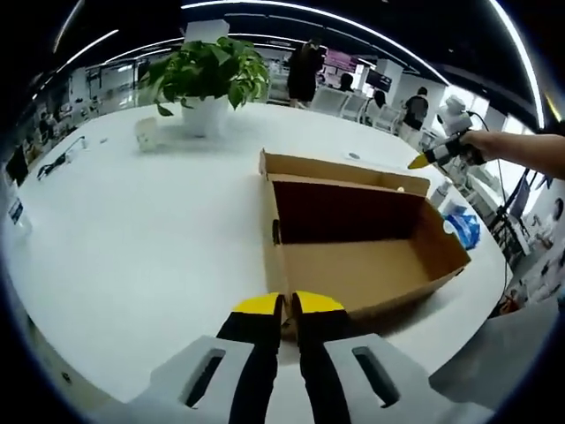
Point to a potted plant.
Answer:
(208,75)

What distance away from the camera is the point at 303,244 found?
0.865 feet

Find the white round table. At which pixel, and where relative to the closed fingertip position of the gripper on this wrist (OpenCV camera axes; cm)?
(132, 246), offset (-22.4, 0.3, 7.2)

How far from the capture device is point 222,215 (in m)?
0.279

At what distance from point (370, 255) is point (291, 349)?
184 millimetres

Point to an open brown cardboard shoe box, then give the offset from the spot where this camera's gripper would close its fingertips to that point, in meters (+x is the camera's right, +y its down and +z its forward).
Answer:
[353, 265], offset (0.096, 0.030, 0.127)

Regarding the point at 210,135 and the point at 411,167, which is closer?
the point at 411,167

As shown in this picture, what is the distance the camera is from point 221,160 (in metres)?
0.396

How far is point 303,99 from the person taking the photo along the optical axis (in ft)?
7.685

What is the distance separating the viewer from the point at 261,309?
8.7cm

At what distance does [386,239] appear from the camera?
0.304 metres

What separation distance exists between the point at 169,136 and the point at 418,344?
0.757m

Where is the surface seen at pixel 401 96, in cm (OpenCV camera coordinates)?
(399.2, -403.7, 485.3)

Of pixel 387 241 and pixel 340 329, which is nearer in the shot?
pixel 340 329

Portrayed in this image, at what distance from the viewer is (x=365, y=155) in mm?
604

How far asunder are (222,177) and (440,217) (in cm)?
41.5

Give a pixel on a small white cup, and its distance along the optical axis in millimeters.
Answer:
(146, 132), 345 millimeters

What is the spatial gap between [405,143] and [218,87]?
1.171 m

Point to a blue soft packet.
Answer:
[463,228]

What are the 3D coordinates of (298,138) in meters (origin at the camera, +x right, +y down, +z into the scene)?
(0.032, -0.236, 0.583)

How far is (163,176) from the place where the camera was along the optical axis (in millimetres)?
319

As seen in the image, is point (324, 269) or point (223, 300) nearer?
point (223, 300)
